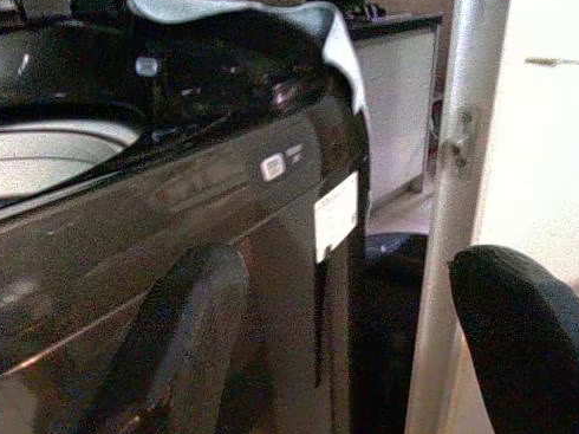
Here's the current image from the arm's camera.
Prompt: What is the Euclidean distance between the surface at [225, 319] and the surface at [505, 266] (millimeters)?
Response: Approx. 51 mm

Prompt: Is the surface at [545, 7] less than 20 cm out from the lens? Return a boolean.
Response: False

